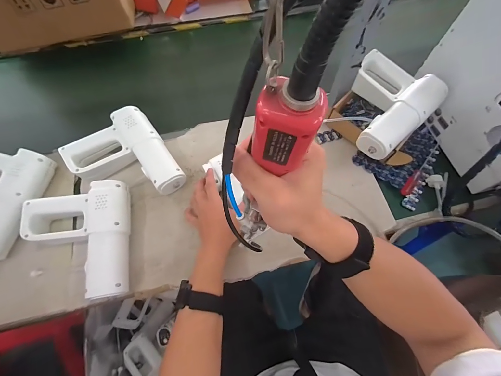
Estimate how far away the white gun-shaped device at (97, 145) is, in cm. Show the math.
Edges: (114, 110), (168, 194)
Physical size across the view ≈ 21.1 cm
Apparent size = √((168 − 114)² + (194 − 110)²) = 100 px
Focal length ≈ 240 px
Depth = focal length × physical size ÷ apparent size = 240 × 21.1 ÷ 100 = 50.6 cm
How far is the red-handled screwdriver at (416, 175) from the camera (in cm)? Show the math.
Edges: (438, 144), (402, 195)
Physical size across the view ≈ 13.6 cm
Apparent size = √((438 − 402)² + (195 − 144)²) = 62 px
Depth = focal length × physical size ÷ apparent size = 240 × 13.6 ÷ 62 = 52.6 cm
